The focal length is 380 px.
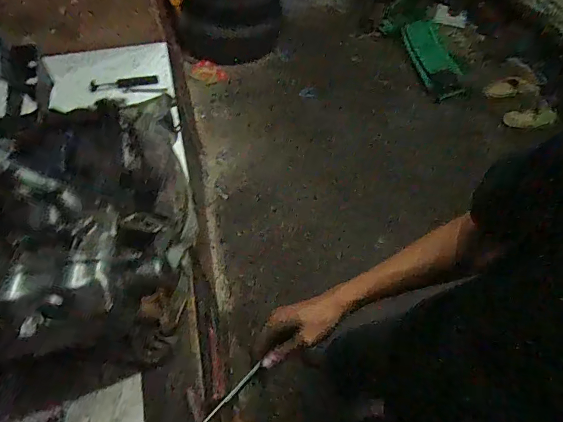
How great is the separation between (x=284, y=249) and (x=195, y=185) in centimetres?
44.4

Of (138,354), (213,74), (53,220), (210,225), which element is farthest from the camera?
(213,74)

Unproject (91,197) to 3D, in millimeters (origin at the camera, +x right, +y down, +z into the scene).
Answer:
(-373, -26, 755)

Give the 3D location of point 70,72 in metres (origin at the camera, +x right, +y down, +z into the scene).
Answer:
(-0.528, -0.348, 0.961)

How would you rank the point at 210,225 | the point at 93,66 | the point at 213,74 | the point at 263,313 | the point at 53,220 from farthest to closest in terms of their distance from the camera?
1. the point at 213,74
2. the point at 210,225
3. the point at 263,313
4. the point at 93,66
5. the point at 53,220

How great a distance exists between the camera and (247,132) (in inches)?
69.67

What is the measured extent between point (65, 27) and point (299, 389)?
103.9 centimetres

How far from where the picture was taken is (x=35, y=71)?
699mm

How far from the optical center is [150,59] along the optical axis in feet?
3.374

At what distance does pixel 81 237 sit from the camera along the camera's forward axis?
50.2 cm

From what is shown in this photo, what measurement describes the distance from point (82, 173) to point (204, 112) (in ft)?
3.384

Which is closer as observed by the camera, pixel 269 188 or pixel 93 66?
pixel 93 66

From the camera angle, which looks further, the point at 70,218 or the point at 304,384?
the point at 70,218

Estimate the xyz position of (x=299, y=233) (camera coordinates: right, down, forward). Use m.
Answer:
(0.072, 0.089, 1.546)

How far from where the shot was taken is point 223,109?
1.759 m

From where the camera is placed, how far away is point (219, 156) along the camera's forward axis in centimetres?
164.4

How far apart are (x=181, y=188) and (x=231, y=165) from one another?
0.786 m

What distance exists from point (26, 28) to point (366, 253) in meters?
1.251

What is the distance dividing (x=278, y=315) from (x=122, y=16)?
955 millimetres

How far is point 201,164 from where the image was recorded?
159.9 cm

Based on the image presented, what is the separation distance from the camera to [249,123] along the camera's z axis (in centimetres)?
177.3

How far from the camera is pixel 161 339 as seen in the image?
684 millimetres

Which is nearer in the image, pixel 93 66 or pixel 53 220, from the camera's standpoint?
pixel 53 220
